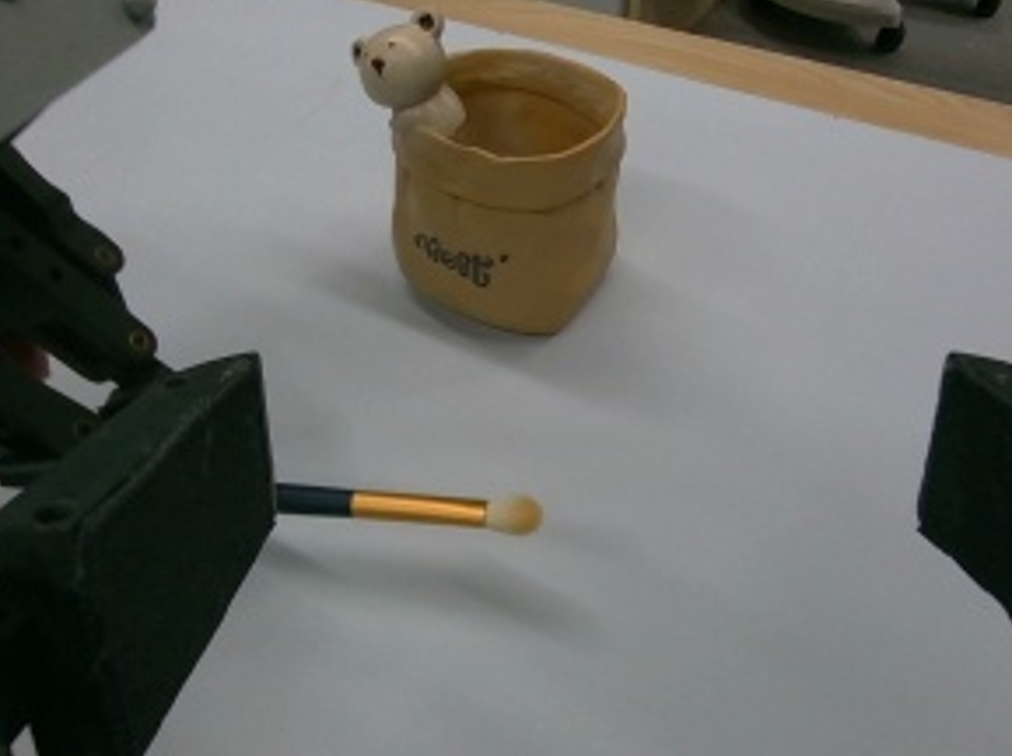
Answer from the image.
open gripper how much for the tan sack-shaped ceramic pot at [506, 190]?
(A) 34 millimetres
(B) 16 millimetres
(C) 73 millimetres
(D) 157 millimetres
C
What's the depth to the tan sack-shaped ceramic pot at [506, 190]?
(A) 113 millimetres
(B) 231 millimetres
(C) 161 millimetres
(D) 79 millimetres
B
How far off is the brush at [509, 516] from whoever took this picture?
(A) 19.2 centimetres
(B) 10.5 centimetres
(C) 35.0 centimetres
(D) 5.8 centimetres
A
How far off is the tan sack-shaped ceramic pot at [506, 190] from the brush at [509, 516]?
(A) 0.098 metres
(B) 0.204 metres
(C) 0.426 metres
A
